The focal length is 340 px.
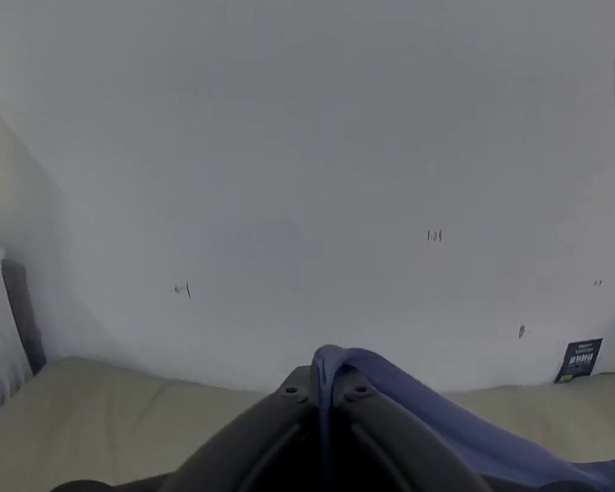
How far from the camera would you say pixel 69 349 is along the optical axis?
0.985m

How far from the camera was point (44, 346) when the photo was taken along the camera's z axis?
999 millimetres

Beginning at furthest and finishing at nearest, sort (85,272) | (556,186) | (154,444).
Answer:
1. (85,272)
2. (556,186)
3. (154,444)

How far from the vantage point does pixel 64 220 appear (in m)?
0.859

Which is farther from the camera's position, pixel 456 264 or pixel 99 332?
pixel 99 332

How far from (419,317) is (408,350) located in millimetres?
103

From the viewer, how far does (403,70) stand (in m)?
0.704

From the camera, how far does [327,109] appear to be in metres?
0.740

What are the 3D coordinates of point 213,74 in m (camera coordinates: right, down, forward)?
(-0.228, -0.403, 0.729)

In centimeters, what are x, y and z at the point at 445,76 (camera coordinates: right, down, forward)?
(32.5, -39.9, 70.0)

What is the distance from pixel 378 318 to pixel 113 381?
0.770 meters

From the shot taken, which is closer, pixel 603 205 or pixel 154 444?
pixel 154 444

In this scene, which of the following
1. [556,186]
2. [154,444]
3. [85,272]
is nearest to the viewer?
[154,444]

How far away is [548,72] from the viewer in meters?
0.671

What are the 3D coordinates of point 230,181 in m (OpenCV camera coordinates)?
(-0.185, -0.152, 0.800)

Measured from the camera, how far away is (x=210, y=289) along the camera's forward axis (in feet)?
2.883

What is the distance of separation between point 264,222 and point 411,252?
36.7 centimetres

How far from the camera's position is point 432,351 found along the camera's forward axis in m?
0.894

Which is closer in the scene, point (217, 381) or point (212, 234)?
point (212, 234)

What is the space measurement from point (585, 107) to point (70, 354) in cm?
179.6

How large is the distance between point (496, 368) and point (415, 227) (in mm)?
541

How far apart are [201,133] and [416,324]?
73.3 cm

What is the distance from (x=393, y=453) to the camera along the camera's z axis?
0.064 meters
